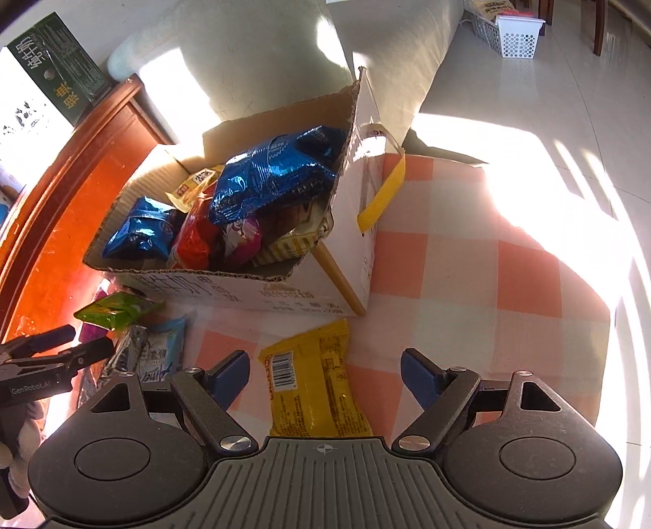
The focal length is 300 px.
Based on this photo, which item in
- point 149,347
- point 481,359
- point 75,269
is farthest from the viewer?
point 75,269

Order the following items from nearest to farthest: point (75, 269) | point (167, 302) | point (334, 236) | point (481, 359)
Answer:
point (334, 236)
point (481, 359)
point (167, 302)
point (75, 269)

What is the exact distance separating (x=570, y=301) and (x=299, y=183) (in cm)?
20.5

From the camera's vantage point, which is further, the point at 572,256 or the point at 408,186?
the point at 408,186

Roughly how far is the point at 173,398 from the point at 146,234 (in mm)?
242

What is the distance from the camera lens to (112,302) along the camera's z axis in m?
0.256

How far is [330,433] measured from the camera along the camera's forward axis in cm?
17.1

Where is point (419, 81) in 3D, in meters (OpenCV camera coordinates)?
(0.186, -0.399, 0.488)

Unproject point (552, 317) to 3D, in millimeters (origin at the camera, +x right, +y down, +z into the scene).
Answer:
(160, 25, 169)

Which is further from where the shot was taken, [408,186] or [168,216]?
[168,216]

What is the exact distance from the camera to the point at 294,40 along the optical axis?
0.214 metres

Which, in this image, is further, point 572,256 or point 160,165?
point 160,165

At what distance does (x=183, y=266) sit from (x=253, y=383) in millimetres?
112

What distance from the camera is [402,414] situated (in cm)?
17.7

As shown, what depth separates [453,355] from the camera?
0.182 m

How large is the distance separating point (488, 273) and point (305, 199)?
138 mm

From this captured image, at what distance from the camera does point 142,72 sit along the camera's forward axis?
289mm

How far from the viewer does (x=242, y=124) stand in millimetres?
297

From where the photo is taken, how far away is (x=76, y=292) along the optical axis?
12.91 inches

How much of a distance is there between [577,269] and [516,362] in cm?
9.3

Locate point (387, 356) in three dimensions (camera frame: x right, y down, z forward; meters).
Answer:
(0.042, 0.050, 0.196)

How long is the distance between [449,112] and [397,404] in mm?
872

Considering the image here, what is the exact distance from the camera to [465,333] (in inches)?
7.32
